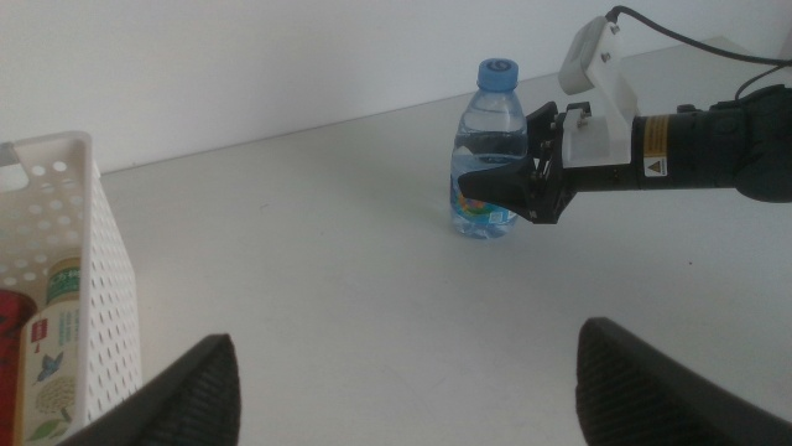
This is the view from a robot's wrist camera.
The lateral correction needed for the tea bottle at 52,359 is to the left.
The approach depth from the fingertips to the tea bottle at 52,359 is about 21 centimeters.
